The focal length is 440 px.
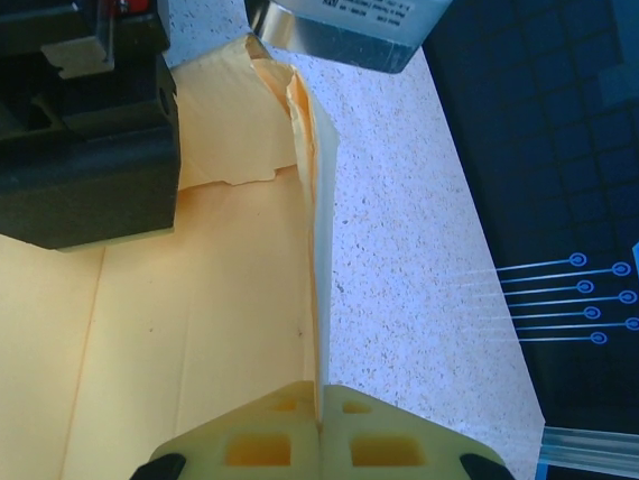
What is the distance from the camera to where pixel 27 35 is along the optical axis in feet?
0.209

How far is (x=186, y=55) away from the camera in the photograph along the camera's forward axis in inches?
8.64

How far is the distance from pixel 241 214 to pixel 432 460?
117mm

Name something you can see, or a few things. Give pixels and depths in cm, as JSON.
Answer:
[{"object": "box", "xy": [122, 340], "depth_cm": 15.5}]

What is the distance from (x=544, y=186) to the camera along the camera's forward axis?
490 mm

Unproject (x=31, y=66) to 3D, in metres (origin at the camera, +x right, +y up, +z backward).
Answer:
(-0.051, 0.031, -0.077)

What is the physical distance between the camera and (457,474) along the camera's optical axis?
0.058 metres

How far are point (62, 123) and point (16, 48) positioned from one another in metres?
0.023

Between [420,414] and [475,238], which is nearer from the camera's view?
[420,414]

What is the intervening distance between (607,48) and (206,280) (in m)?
0.442

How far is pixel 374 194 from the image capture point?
342mm

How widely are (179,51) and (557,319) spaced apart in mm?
534

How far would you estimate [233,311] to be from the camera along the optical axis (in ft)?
0.495

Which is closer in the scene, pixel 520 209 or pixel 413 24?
pixel 413 24

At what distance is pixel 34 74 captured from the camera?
0.078 meters

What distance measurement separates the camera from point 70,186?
9.8 cm

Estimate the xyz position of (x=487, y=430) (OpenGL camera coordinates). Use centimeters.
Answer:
(16.9, -19.2, -44.1)

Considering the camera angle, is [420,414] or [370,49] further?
[420,414]
